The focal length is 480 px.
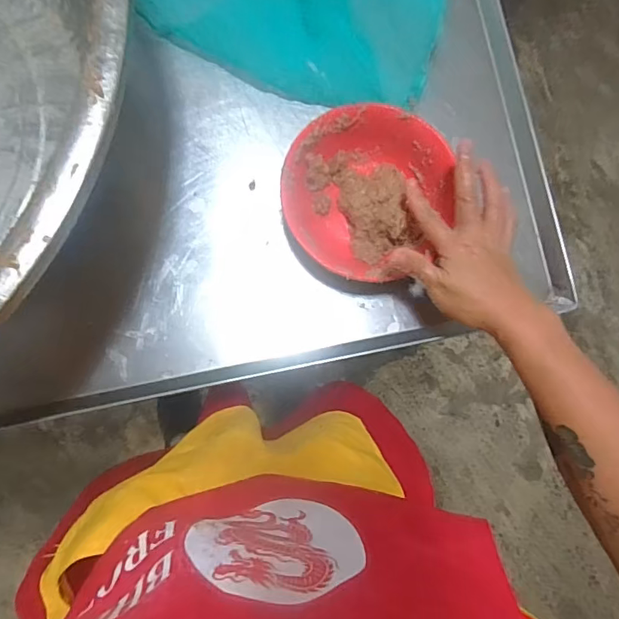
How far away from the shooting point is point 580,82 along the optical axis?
1.398 m

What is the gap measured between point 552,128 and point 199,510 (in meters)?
1.532

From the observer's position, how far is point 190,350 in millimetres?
477

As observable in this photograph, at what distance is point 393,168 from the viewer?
498 millimetres

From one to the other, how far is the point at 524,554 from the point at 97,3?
1413 millimetres

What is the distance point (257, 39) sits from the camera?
1.693 ft

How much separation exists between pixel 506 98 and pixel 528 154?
0.068 metres

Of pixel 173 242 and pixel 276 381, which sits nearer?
pixel 173 242

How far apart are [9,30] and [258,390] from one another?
921 mm

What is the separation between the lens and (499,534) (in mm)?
1231

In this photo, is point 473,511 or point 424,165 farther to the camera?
point 473,511

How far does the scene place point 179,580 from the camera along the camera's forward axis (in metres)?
0.200

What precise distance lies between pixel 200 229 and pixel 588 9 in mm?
1500

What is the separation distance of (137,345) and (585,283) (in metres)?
1.310

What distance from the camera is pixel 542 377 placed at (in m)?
0.359

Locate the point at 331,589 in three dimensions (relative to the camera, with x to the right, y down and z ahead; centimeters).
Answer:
(0.9, 12.0, 20.1)

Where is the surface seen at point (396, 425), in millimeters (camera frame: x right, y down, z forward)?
(104, 138, 560)

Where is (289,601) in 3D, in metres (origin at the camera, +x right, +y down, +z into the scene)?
(-0.008, 0.120, 0.193)

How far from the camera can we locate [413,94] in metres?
0.518

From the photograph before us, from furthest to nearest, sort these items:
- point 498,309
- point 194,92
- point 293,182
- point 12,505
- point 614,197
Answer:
point 614,197
point 12,505
point 194,92
point 293,182
point 498,309

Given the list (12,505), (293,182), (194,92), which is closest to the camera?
(293,182)

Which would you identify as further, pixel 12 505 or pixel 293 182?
pixel 12 505

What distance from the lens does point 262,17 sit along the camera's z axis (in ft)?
1.685
